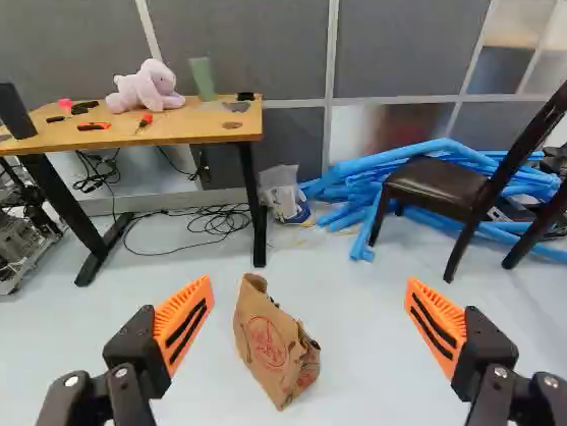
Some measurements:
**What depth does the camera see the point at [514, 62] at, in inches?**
About 53.5 in.

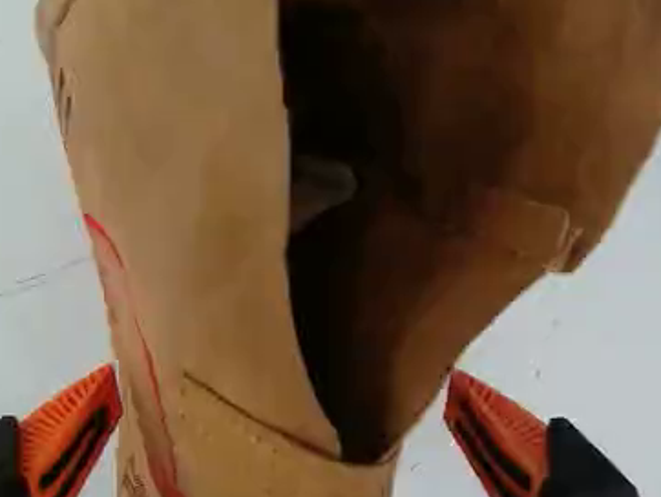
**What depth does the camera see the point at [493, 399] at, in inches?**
About 6.2 in.

